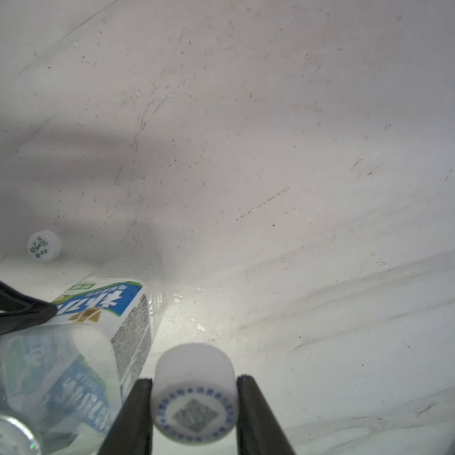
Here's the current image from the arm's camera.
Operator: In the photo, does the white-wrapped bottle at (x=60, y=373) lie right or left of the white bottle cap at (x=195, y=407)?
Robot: left
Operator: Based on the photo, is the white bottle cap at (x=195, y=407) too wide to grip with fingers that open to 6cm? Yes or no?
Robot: No
